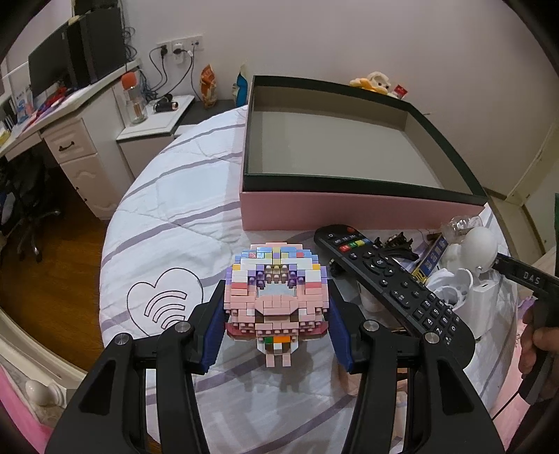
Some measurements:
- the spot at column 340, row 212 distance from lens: 6 inches
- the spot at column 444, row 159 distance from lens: 9 inches
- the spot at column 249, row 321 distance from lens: 4 inches
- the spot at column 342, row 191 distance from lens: 6 inches
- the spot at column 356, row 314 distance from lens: 3 inches
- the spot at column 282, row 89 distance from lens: 11 inches
